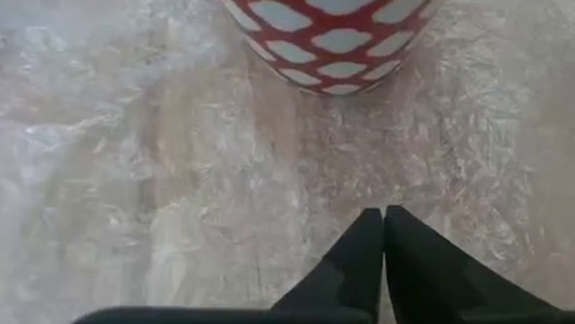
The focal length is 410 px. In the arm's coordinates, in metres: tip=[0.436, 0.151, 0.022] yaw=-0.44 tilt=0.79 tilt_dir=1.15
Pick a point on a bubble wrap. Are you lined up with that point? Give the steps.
Bubble wrap: pixel (391, 163)
Spot straight below the gripper: (376, 243)
Gap right in the image ~ 0.006 m
Gap up in the image ~ 0.028 m
Image right, in the arm's axes = (cos(yaw), sin(yaw)) = (cos(-0.44), sin(-0.44)) = (0.905, -0.426)
Image up, in the arm's axes = (-sin(yaw), cos(yaw)) = (0.426, 0.905)
Move = gap right * image right + gap up * image up = 0.006 * (0.905, -0.426) + 0.028 * (0.426, 0.905) = (0.017, 0.023) m
Target = tip + move = (0.436, 0.151) + (0.017, 0.023) = (0.453, 0.174) m
Distance to move = sqrt(0.017**2 + 0.023**2) = 0.029 m
Lined up (within 0.02 m)? 0.029 >= 0.02, so no
